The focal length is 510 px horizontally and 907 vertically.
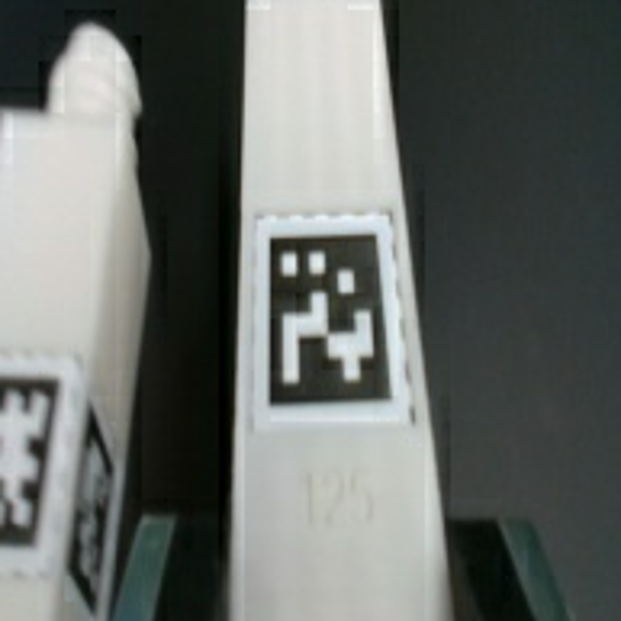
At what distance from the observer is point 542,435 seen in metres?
0.125

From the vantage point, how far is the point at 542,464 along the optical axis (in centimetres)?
12.3

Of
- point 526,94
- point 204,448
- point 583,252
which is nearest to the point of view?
point 204,448

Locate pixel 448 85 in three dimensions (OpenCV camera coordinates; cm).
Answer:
(4.5, -4.1, 16.4)

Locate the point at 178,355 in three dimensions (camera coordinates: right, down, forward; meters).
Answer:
(-0.033, 0.006, 0.127)

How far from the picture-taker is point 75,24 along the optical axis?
168 millimetres

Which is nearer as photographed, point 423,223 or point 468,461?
point 468,461

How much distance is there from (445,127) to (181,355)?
89mm

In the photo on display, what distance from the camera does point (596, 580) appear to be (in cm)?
11.6

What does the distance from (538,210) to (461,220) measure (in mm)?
23

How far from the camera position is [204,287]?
134 mm

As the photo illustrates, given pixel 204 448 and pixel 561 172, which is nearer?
pixel 204 448

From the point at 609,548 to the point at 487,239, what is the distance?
5.2 centimetres

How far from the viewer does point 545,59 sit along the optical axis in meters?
0.171

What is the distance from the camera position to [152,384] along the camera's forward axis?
0.123 metres

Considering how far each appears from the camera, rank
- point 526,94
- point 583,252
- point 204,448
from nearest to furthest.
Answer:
point 204,448 → point 583,252 → point 526,94

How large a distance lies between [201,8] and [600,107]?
13.2 cm

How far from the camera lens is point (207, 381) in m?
0.125

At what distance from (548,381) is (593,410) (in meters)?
0.011

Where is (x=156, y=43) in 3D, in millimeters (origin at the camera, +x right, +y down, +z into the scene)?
(-51, -49, 165)

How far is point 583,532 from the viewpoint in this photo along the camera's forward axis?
0.119 meters

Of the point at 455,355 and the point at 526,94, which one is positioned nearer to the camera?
the point at 455,355

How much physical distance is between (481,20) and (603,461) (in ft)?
0.305
